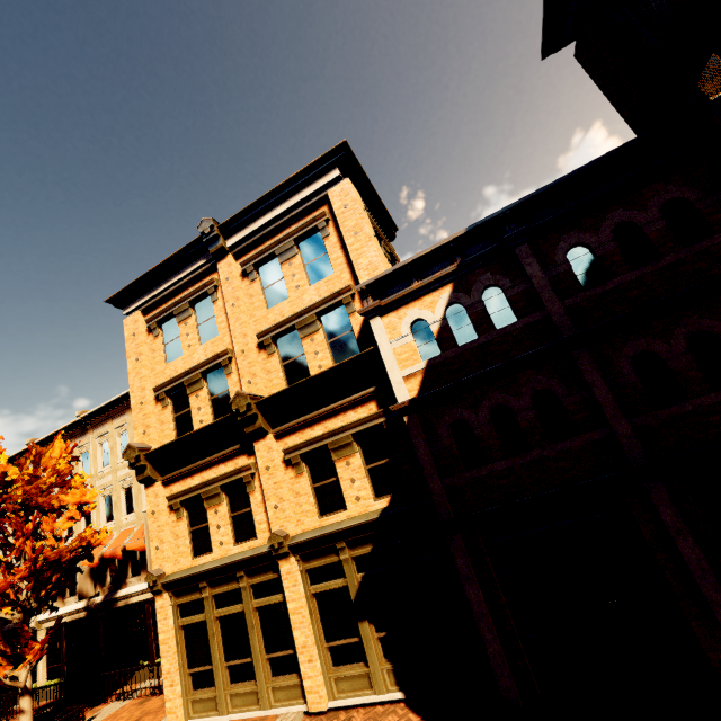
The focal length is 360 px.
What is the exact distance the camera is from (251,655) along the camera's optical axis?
33.6 feet

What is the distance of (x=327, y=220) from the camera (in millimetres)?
12156

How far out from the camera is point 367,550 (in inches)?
370

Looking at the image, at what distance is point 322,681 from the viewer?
9125 millimetres

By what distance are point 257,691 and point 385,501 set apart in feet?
20.8

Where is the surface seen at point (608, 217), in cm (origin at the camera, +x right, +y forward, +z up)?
(559, 811, 321)

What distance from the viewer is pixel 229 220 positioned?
1327 centimetres

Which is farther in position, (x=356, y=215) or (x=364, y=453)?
(x=356, y=215)

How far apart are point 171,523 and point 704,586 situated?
551 inches

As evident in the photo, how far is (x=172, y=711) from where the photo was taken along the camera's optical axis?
1055 centimetres

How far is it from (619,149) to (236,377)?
477 inches

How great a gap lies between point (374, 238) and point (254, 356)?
18.3 feet

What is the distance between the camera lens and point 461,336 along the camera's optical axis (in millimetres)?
9133

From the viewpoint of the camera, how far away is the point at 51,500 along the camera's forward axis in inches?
496

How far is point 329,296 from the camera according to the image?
11.3 m

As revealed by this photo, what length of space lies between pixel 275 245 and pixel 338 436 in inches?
281

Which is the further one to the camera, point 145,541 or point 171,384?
point 145,541

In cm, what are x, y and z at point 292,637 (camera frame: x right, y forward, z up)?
(-186, 986, -756)

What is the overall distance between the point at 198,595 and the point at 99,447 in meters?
14.2

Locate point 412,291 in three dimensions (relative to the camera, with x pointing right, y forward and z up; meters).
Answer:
(1.39, 9.57, 1.84)

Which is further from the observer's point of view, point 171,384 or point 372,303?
point 171,384

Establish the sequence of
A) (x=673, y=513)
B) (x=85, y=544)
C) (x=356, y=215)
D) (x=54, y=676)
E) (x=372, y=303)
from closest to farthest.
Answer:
1. (x=673, y=513)
2. (x=372, y=303)
3. (x=356, y=215)
4. (x=85, y=544)
5. (x=54, y=676)

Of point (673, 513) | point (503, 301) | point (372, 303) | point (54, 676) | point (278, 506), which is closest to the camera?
point (673, 513)
